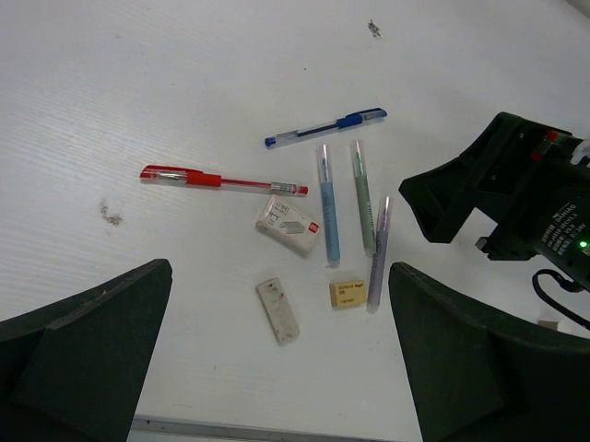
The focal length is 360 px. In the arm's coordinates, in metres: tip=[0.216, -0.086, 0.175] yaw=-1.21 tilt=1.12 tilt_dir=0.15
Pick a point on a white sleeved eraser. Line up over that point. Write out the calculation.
White sleeved eraser: pixel (279, 313)
Where the gripper would land: (205, 282)
Error right in the picture ≈ 0.062 m
Error up in the picture ≈ -0.026 m
Picture right, in the arm's axes = (cos(yaw), sin(yaw)) = (cos(-1.21), sin(-1.21)) = (0.353, -0.936)
Picture up, in the arm's axes = (-sin(yaw), cos(yaw)) = (0.936, 0.353)
Move = error right × picture right + error up × picture up = 0.062 × (0.353, -0.936) + (-0.026) × (0.936, 0.353) = (-0.002, -0.067) m
Goal = tip + move = (0.216, -0.086) + (-0.002, -0.067) = (0.214, -0.153) m
Length of the move = √((-0.002)² + (-0.067)²) = 0.067 m
Lined up to begin with (within 0.02 m)? 0.067 ≥ 0.02, so no
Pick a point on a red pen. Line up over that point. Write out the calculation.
Red pen: pixel (191, 177)
Where the gripper would land: (205, 282)
Error right in the picture ≈ -0.018 m
Error up in the picture ≈ 0.087 m
Picture right, in the arm's axes = (cos(yaw), sin(yaw)) = (cos(-1.21), sin(-1.21)) = (0.353, -0.936)
Picture up, in the arm's axes = (-sin(yaw), cos(yaw)) = (0.936, 0.353)
Move = error right × picture right + error up × picture up = -0.018 × (0.353, -0.936) + 0.087 × (0.936, 0.353) = (0.075, 0.048) m
Goal = tip + move = (0.216, -0.086) + (0.075, 0.048) = (0.291, -0.038) m
Length of the move = √(0.075² + 0.048²) = 0.089 m
Lined up to begin with (within 0.02 m)? 0.089 ≥ 0.02, so no
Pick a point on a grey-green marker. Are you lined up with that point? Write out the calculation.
Grey-green marker: pixel (367, 226)
Where the gripper would land: (205, 282)
Error right in the picture ≈ 0.156 m
Error up in the picture ≈ 0.060 m
Picture right, in the arm's axes = (cos(yaw), sin(yaw)) = (cos(-1.21), sin(-1.21)) = (0.353, -0.936)
Picture up, in the arm's axes = (-sin(yaw), cos(yaw)) = (0.936, 0.353)
Move = error right × picture right + error up × picture up = 0.156 × (0.353, -0.936) + 0.060 × (0.936, 0.353) = (0.111, -0.125) m
Goal = tip + move = (0.216, -0.086) + (0.111, -0.125) = (0.327, -0.211) m
Length of the move = √(0.111² + (-0.125)²) = 0.167 m
Lined up (within 0.02 m)? 0.167 ≥ 0.02, so no
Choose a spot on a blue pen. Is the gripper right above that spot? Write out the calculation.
Blue pen: pixel (375, 114)
Where the gripper would land: (205, 282)
Error right in the picture ≈ 0.171 m
Error up in the picture ≈ 0.184 m
Picture right, in the arm's axes = (cos(yaw), sin(yaw)) = (cos(-1.21), sin(-1.21)) = (0.353, -0.936)
Picture up, in the arm's axes = (-sin(yaw), cos(yaw)) = (0.936, 0.353)
Move = error right × picture right + error up × picture up = 0.171 × (0.353, -0.936) + 0.184 × (0.936, 0.353) = (0.233, -0.095) m
Goal = tip + move = (0.216, -0.086) + (0.233, -0.095) = (0.449, -0.181) m
Length of the move = √(0.233² + (-0.095)²) = 0.252 m
Lined up (within 0.02 m)? 0.252 ≥ 0.02, so no
